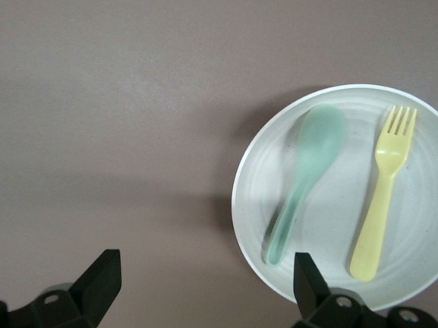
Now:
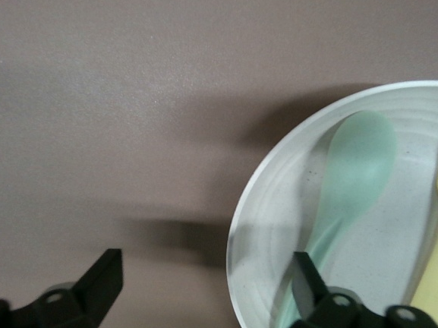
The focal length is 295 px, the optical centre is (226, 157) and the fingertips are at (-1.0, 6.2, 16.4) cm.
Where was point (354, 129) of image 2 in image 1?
[316, 116]
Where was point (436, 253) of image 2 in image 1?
[374, 201]
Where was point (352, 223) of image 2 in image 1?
[318, 181]
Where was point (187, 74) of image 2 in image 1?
[204, 79]
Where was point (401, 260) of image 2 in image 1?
[352, 207]
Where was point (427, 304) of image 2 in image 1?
[368, 237]
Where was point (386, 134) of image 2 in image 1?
[337, 119]
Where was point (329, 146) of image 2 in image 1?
[300, 128]
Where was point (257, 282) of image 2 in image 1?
[253, 224]
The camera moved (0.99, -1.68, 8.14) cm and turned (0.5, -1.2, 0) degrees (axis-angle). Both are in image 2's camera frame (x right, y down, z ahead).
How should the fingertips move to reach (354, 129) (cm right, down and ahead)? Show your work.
In image 1: (316, 116)
Lens distortion: small
Without the rotation = (316, 116) rotated by (-0.5, 1.2, 0) degrees = (323, 118)
Parallax in x = 323 - 354 = -31 px
Pixels from centre = 323 - 226 = 97 px
Depth = (focal length · move right - pixels from centre · move ahead) / parallax = (295 · 0.99 - 97 · 8.14) / (-31) = (292.05 - 789.58) / (-31) = -497.53 / (-31) = 16.0 cm
Right of the camera = (x - centre x) · depth / focal length = (354 - 226) · 16.0 / 295 = 6.9 cm
Down from the camera = (y - centre y) · depth / focal length = (129 - 157) · 16.0 / 295 = -1.5 cm
Offset = (right, down, depth) - fingertips = (6.9, -1.5, 16.0) - (-1.0, 6.2, 16.4) = (7.9, -7.7, -0.4) cm
Between the fingers? no
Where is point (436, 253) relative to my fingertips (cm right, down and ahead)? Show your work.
In image 1: (374, 201)
Lens distortion: small
Without the rotation = (374, 201) rotated by (-0.5, 1.2, 0) degrees = (382, 204)
Parallax in x = 382 - 436 = -54 px
Pixels from centre = 382 - 226 = 156 px
Depth = (focal length · move right - pixels from centre · move ahead) / parallax = (295 · 0.99 - 156 · 8.14) / (-54) = (292.05 - 1269.84) / (-54) = -977.79 / (-54) = 18.1 cm
Right of the camera ≈ 13.1 cm
Down from the camera ≈ 6.0 cm
Offset = (right, down, depth) - fingertips = (13.1, 6.0, 18.1) - (-1.0, 6.2, 16.4) = (14.1, -0.2, 1.7) cm
Between the fingers? no
